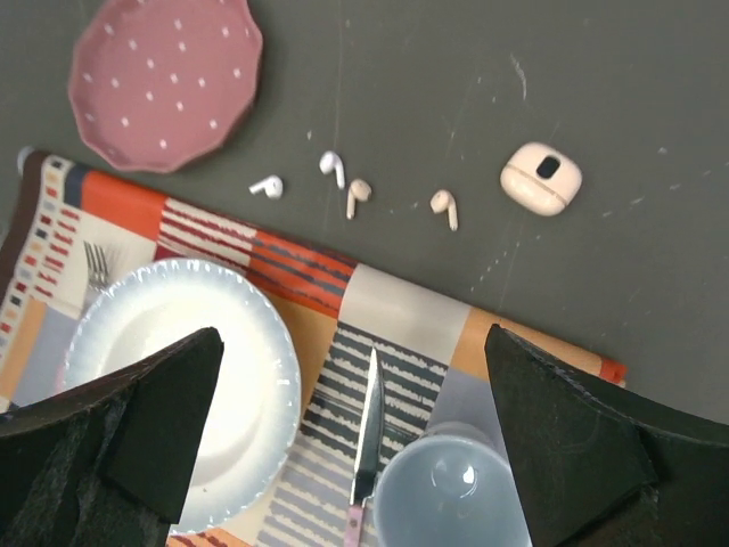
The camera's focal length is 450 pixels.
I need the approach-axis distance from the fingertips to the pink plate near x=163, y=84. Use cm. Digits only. 32.6
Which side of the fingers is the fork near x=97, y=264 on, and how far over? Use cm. left: 24.5
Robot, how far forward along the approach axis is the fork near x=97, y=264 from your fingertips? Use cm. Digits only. 19.5
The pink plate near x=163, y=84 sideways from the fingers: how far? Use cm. left: 18.4
